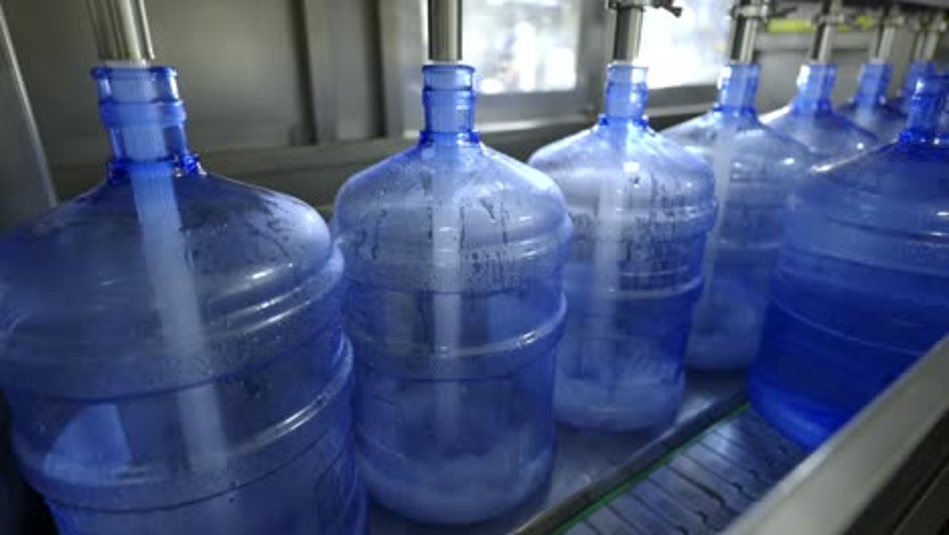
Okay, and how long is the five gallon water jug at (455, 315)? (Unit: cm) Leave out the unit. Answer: 50.1
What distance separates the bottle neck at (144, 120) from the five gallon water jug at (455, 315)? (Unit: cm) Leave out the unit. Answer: 34.9
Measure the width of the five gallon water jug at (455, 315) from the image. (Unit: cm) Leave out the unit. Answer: 23.9
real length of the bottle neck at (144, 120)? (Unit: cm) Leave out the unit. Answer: 8.8
